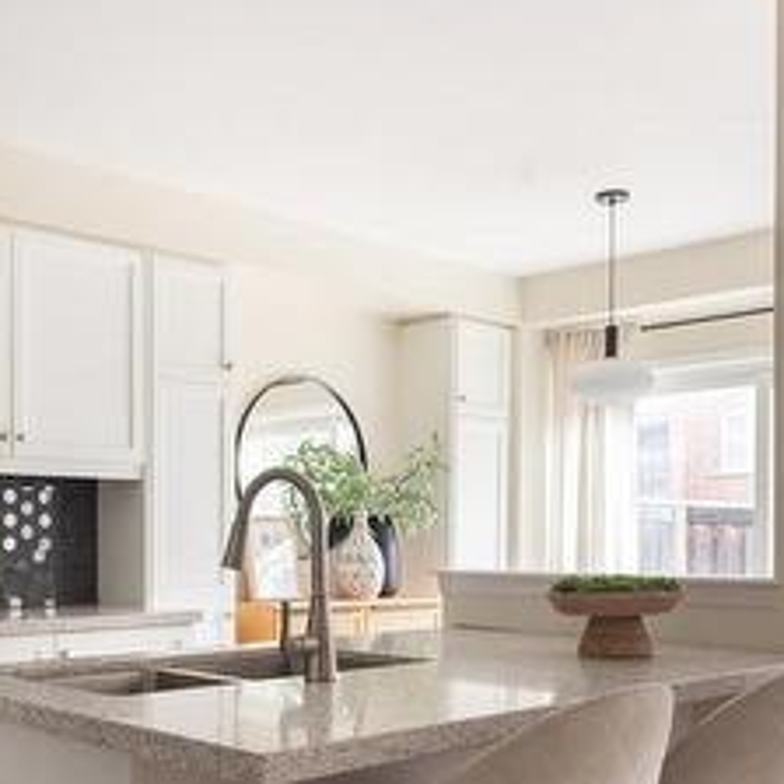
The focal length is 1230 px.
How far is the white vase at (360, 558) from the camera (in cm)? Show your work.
Endpoints: (357, 516), (357, 602)
True size ≈ 35.9 cm
Size in pixels = 602 - 516 = 86 px
Depth = focal length × true size / size in pixels = 1230 × 35.9 / 86 = 513.5 cm
